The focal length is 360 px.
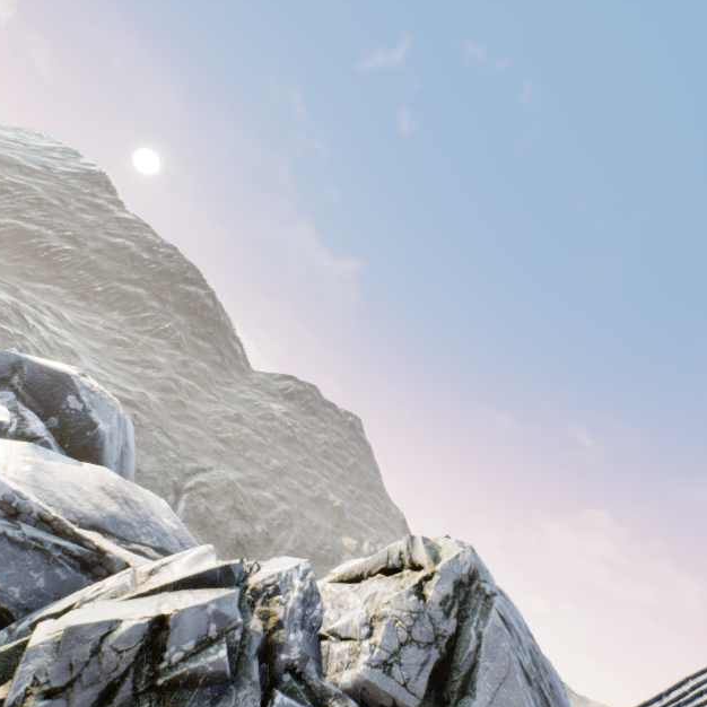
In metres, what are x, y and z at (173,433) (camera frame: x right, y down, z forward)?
(-22.07, 9.84, 44.07)

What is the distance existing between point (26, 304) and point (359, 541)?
5669 cm

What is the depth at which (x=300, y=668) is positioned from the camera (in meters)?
5.98

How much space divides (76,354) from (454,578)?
1927 inches

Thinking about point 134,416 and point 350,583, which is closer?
point 350,583

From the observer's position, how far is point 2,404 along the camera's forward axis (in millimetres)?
13791

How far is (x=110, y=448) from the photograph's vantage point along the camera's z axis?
17234 millimetres

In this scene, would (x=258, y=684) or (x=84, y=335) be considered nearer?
(x=258, y=684)

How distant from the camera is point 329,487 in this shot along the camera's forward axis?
234 feet

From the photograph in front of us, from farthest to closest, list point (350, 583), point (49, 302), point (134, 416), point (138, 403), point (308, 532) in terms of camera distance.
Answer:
point (49, 302), point (308, 532), point (138, 403), point (134, 416), point (350, 583)

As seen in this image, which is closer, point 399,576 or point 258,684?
point 258,684

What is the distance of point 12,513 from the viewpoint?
8041 mm

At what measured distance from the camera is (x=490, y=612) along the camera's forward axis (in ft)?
21.3

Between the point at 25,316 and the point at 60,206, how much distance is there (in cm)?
5901

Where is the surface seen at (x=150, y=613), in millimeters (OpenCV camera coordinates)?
(-3236, 4167, 5716)

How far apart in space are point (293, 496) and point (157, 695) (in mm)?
52570

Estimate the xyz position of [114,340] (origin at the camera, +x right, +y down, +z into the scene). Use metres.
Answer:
(-38.23, -1.97, 57.63)

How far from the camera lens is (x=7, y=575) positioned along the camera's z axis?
7090 millimetres

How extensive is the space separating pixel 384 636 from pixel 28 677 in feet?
17.0

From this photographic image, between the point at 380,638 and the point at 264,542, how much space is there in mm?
35444

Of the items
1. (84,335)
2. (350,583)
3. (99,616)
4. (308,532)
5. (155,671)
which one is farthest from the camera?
(84,335)

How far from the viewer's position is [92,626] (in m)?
5.52

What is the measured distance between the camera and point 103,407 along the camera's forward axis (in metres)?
18.0
